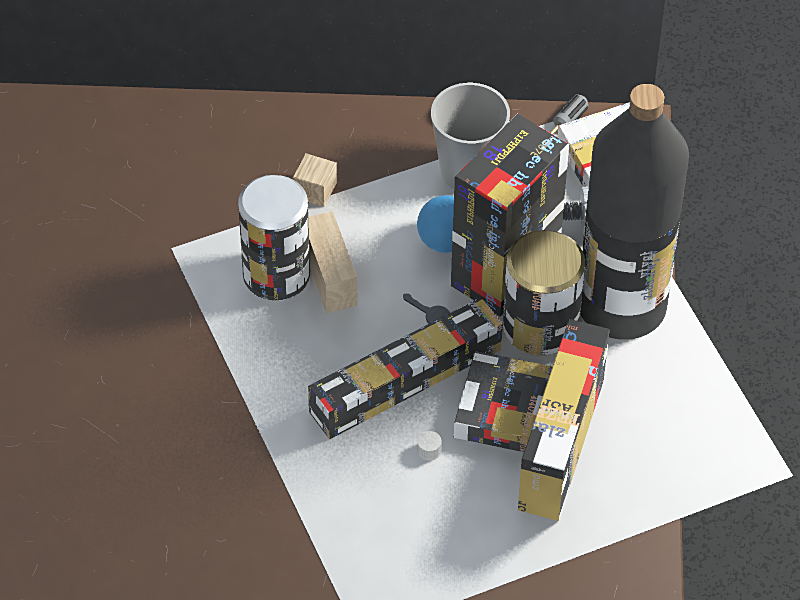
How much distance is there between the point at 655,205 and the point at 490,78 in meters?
0.76

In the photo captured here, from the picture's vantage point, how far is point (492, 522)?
2.58 meters

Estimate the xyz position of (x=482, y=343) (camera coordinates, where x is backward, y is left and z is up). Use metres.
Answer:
(-2.660, -0.079, -0.042)

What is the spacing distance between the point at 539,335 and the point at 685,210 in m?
0.95

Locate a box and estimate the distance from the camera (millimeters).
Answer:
[563, 420], 2537 millimeters

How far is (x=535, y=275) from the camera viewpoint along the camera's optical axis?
2606mm

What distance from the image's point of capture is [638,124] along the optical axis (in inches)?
97.76

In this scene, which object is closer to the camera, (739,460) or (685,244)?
(739,460)

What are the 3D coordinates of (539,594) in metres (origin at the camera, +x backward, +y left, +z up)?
(-2.531, -0.127, -0.268)

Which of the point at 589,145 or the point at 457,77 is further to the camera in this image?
the point at 457,77

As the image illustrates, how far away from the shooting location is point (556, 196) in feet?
8.75

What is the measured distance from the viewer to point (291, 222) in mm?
2629

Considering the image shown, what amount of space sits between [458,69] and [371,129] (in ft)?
1.36

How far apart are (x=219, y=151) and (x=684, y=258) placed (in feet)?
2.88

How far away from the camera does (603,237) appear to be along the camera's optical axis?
2.59 metres

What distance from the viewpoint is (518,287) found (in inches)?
102.80

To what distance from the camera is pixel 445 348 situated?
8.646ft

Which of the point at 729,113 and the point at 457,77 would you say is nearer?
the point at 457,77
